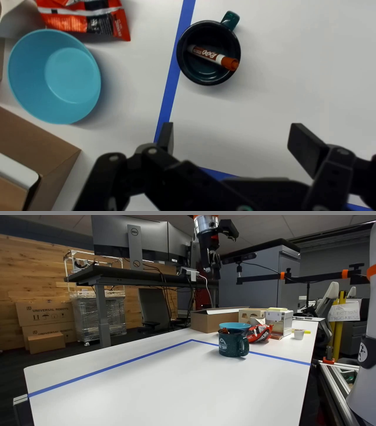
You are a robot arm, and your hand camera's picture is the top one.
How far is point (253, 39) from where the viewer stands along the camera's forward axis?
0.419 m

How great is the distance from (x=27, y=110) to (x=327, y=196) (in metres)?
0.501

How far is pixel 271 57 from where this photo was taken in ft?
1.395

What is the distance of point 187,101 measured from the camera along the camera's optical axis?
1.491ft

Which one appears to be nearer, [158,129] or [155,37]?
[155,37]

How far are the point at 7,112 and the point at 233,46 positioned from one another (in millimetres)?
502

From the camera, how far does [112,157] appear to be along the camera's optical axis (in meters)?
0.106

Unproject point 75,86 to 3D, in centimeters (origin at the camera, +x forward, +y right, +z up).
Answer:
(45.5, -23.9, 4.1)

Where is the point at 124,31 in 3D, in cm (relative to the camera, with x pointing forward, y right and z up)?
(41.4, -12.4, 14.4)

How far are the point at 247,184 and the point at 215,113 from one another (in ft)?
1.202

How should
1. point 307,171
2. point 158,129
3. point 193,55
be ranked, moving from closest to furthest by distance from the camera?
point 307,171 < point 193,55 < point 158,129

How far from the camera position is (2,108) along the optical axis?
482 millimetres

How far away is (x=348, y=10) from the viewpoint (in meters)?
0.398

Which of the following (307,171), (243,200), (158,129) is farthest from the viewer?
(158,129)

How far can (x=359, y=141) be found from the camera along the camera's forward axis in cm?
45.1

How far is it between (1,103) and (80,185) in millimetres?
253

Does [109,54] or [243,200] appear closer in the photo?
[243,200]

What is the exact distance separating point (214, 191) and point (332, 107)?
460 millimetres

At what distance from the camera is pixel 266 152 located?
0.473 m

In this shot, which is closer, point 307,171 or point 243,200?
point 243,200

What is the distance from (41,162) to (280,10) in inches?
20.74

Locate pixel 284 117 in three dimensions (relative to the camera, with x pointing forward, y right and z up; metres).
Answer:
(0.452, 0.200, -0.024)

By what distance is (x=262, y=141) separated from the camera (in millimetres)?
467
